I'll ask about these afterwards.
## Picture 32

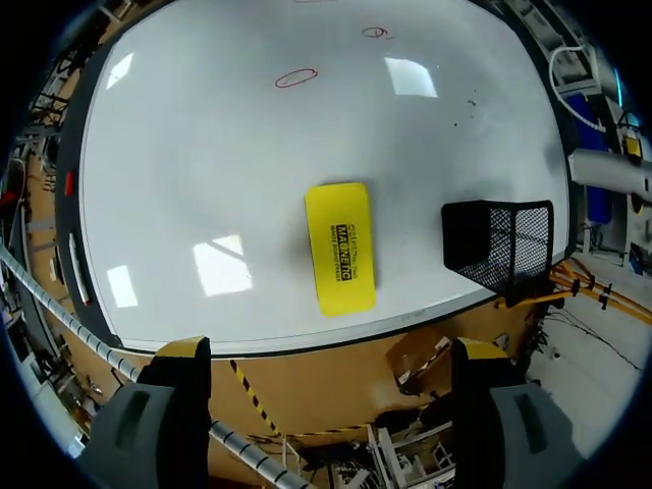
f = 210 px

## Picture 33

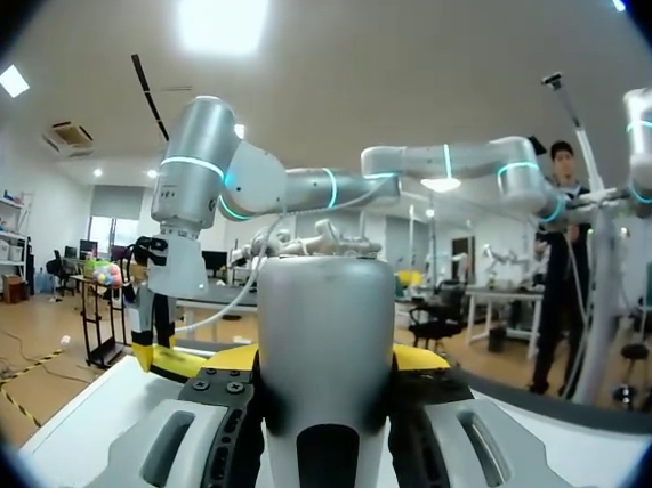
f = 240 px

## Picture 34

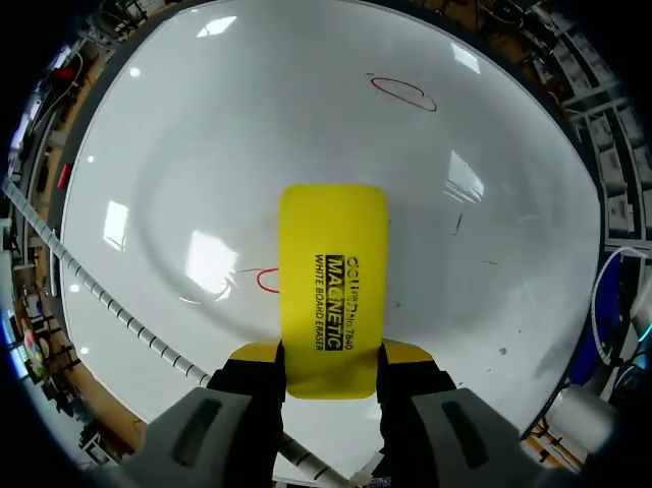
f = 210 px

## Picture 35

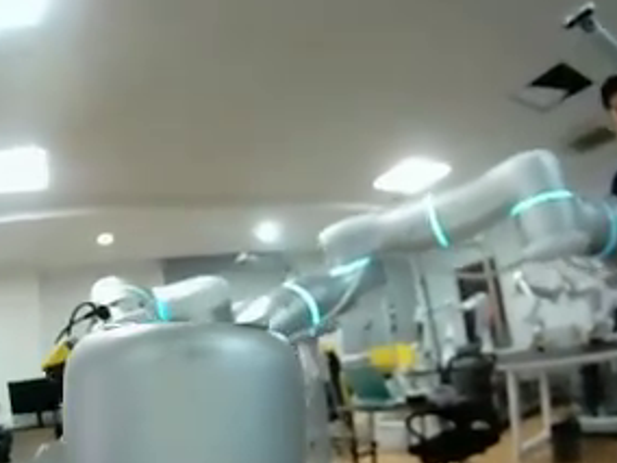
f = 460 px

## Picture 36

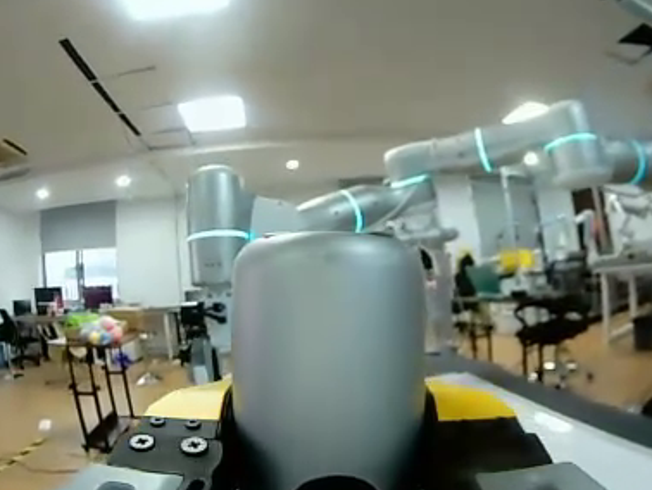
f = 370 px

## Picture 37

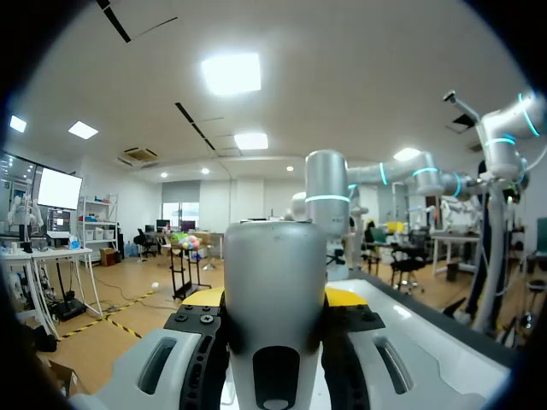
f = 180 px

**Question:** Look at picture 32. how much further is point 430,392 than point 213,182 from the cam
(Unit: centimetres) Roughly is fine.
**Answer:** 85

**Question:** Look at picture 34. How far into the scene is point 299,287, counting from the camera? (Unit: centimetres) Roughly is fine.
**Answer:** 9

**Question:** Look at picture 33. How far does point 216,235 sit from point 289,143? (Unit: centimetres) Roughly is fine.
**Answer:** 259

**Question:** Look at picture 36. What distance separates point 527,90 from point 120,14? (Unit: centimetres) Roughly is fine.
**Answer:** 376

